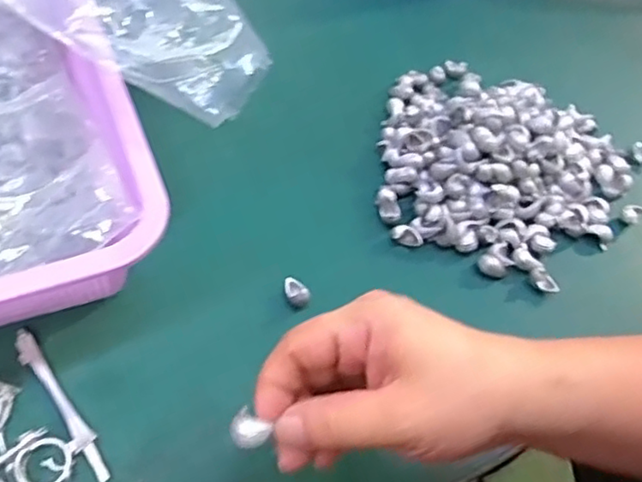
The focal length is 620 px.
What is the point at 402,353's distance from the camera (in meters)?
0.25

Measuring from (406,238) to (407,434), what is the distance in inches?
7.79

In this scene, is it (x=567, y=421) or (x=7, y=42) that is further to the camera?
(x=7, y=42)

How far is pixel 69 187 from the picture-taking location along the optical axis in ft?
1.12

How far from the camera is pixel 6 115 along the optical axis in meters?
0.38

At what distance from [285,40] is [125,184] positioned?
281mm

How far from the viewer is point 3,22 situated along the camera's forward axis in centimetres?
41.8

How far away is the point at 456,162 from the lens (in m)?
0.44

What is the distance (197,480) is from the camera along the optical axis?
31.5 cm

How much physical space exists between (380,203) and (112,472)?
240 mm

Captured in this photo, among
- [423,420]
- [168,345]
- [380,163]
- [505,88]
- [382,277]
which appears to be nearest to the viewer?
[423,420]

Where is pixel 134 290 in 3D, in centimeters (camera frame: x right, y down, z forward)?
(-11.5, 3.0, 37.3)

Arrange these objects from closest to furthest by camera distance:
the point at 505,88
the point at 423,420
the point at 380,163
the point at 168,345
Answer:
the point at 423,420 < the point at 168,345 < the point at 380,163 < the point at 505,88

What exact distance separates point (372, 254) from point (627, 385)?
0.19 metres

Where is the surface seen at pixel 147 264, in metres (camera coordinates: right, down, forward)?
(-0.111, 0.015, 0.387)

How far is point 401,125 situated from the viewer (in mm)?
472

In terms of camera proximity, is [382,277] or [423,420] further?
[382,277]

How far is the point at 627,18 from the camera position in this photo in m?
0.65

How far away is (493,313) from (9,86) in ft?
1.16

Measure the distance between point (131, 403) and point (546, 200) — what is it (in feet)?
1.02

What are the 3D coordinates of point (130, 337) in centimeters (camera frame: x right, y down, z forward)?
(-11.1, 5.6, 35.2)

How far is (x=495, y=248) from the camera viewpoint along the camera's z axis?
423 mm
